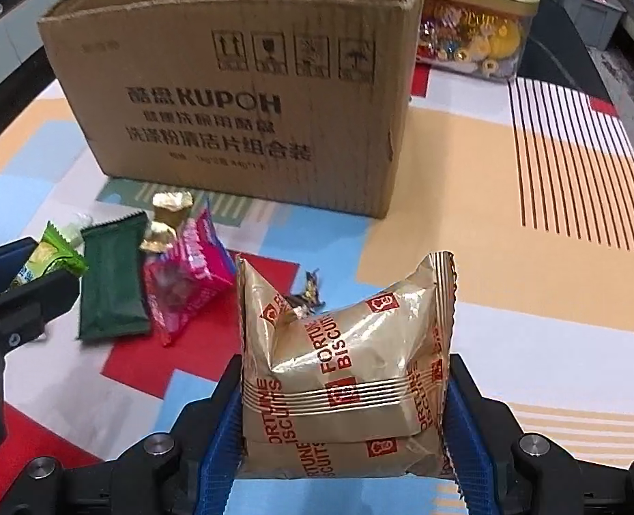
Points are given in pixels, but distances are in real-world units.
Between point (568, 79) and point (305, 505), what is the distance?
0.489 m

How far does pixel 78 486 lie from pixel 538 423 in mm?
216

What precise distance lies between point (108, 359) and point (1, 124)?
142.7cm

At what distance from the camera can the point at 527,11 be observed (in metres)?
0.302

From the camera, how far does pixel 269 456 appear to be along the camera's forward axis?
0.309 feet

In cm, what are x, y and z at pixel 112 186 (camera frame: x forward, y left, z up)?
(31.4, 16.9, 5.7)

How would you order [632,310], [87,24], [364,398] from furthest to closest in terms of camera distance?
1. [632,310]
2. [87,24]
3. [364,398]

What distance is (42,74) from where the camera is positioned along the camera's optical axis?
1228mm

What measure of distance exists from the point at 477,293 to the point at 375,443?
176mm

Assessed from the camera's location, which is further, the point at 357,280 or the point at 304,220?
the point at 304,220

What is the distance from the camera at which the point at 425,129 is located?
0.333 m

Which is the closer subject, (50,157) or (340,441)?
(340,441)

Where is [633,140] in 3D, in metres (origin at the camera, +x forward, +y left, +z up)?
(0.926, -0.905, 0.338)

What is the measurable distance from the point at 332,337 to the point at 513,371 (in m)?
0.167

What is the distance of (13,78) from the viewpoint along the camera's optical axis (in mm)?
1039

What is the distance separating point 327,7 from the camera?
0.160 m

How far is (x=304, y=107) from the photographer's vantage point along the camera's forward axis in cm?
21.2

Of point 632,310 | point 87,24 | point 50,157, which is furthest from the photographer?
point 50,157

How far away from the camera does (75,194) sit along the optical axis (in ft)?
1.027

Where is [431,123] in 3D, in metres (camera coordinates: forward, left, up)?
(0.338, -0.097, 0.114)

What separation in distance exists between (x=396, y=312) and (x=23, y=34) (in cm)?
154.6

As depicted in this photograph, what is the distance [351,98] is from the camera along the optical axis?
20.0 cm
